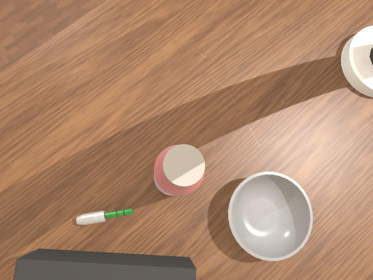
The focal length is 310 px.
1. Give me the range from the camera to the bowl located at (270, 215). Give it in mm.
346 mm
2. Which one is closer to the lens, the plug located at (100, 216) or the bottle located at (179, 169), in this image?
the bottle
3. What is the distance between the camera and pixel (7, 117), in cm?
34 cm
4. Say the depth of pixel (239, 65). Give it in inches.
15 in
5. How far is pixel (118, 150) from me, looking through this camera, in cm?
34 cm
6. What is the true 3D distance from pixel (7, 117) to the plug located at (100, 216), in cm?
15 cm
